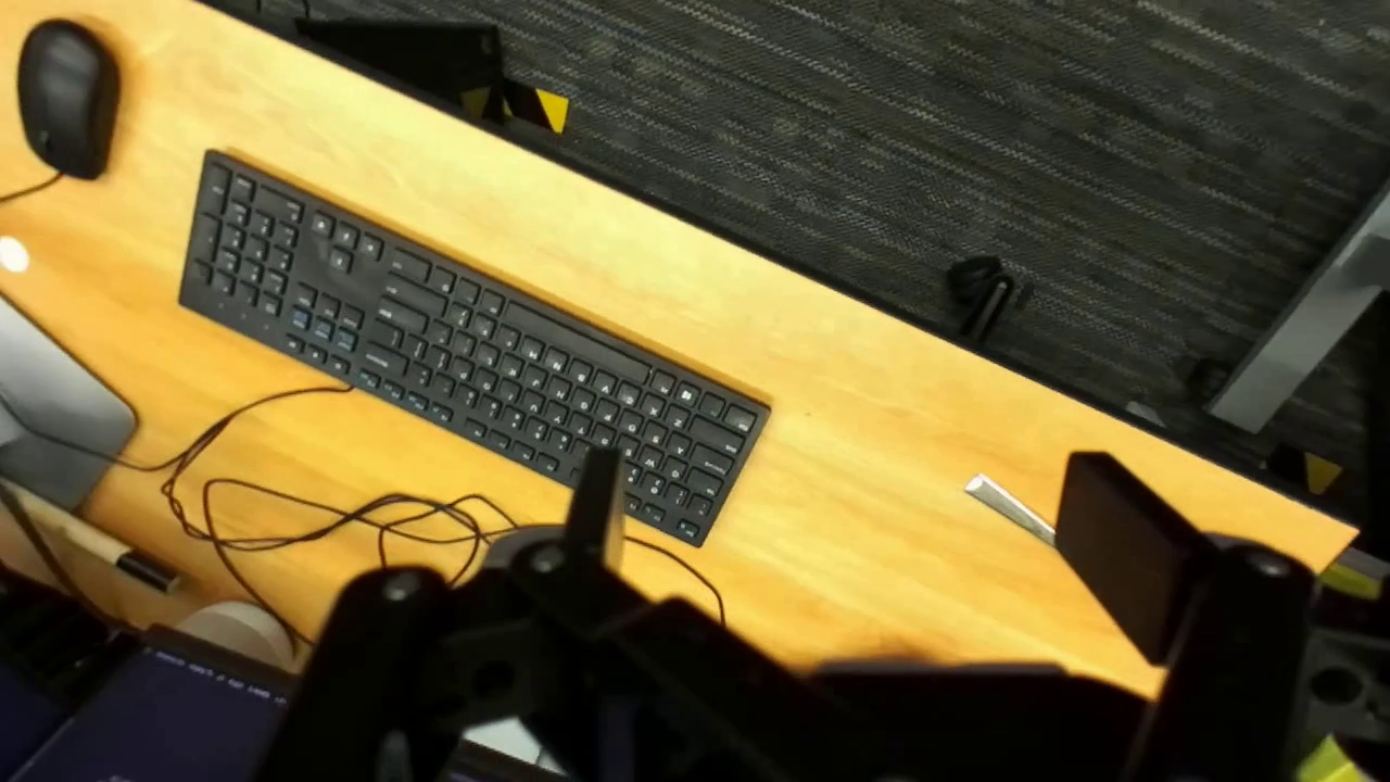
Estimate the camera's range to the black keyboard at pixel [471, 354].
[A] 0.310 m
[B] 1.169 m
[C] 0.160 m
[D] 0.602 m
=> [D] 0.602 m
Looking at this picture, how long is the black keyboard at pixel [471, 354]?
[A] 0.220 m
[B] 0.466 m
=> [B] 0.466 m
how far is it the black keyboard at pixel [471, 354] to the wooden bench at pixel [891, 457]
[A] 0.319 m
[B] 0.621 m
[C] 0.164 m
=> [A] 0.319 m
What distance separates the metal spoon at pixel [1012, 508] from the camera?
[A] 0.256 m
[B] 0.379 m
[C] 0.831 m
[D] 0.561 m
=> [D] 0.561 m
